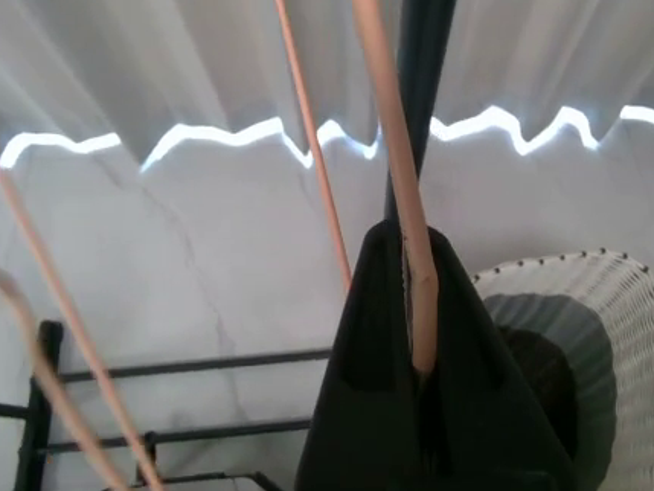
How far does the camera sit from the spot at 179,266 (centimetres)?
Roughly 120.0 centimetres.
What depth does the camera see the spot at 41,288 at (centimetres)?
Maybe 120.1 centimetres.
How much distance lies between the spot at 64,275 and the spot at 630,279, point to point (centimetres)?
That's roughly 118.9 centimetres.
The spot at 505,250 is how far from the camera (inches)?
It's roughly 46.0 inches from the lens.
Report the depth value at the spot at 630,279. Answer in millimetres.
696 millimetres.
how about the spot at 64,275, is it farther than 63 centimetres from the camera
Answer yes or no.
yes
